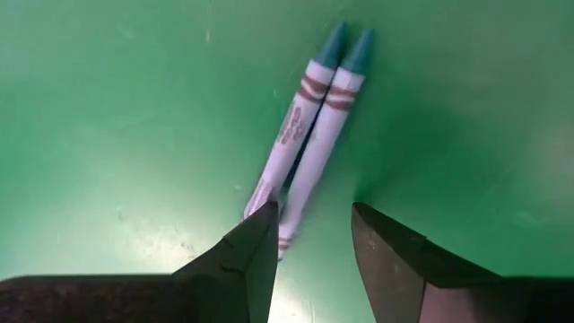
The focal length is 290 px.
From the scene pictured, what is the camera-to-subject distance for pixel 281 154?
10.2 cm

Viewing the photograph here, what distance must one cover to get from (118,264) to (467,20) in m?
0.18

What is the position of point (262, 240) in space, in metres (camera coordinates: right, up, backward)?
(-0.007, -0.019, -0.074)

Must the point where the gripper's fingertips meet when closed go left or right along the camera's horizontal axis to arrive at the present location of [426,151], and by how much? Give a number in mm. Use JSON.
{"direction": "right", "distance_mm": 35}

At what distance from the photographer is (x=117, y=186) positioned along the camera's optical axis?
131 mm

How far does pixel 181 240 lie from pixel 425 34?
12.7cm

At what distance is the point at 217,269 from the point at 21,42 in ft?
0.41

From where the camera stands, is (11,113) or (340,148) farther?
(11,113)

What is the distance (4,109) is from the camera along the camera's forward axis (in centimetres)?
12.8

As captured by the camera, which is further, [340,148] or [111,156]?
[111,156]

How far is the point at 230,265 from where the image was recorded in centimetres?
6.1

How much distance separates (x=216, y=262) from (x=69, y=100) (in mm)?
104

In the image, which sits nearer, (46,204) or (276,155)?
(276,155)

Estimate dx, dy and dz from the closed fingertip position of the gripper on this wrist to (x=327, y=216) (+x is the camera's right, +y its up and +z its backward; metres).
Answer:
(0.005, -0.001, -0.004)

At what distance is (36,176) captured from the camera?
14.0cm

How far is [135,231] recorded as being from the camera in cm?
14.0

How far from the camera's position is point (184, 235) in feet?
0.44

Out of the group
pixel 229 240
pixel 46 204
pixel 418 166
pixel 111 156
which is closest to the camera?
pixel 229 240

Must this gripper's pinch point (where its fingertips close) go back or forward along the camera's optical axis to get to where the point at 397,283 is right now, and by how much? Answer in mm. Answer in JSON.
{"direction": "back", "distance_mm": 39}

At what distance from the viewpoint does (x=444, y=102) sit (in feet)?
0.29

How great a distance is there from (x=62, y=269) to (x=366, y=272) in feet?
0.57

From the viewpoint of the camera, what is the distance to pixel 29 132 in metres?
0.13

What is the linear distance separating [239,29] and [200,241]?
0.09 m

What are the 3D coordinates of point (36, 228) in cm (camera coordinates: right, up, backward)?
(-13.8, -3.5, -15.6)

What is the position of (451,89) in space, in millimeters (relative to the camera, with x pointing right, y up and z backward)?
(48, 22, -86)

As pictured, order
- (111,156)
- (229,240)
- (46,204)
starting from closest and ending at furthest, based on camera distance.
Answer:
(229,240) < (111,156) < (46,204)

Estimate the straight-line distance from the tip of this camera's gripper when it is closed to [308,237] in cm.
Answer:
1.5
